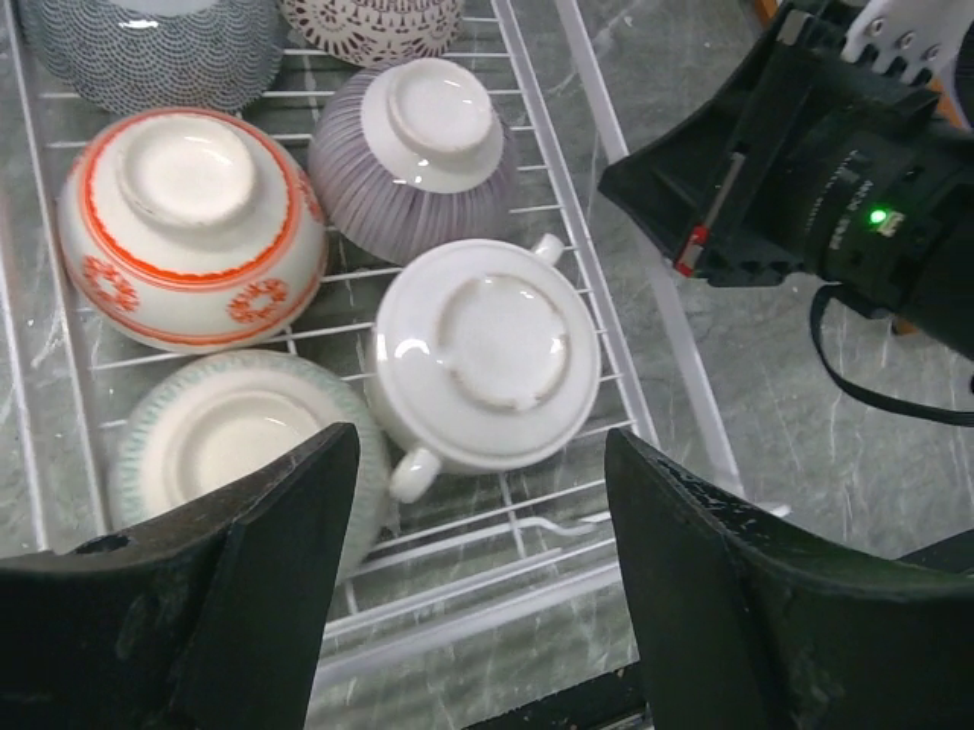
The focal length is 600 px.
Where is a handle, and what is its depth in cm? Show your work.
Position in the image: (420, 464)
Edge pixels: (397, 500), (429, 451)
Size in the image = sqrt((429 - 397)^2 + (500 - 451)^2) = 59 px
Actual size ≈ 2.4 cm
Depth = focal length * actual size / size in the image = 600 * 2.4 / 59 = 24.4 cm
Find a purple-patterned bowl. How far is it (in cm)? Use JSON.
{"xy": [414, 155], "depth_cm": 26.6}
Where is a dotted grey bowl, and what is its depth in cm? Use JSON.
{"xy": [133, 57], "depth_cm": 26.0}
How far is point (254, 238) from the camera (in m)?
0.233
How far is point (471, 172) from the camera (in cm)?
27.8
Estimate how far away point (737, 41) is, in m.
0.512
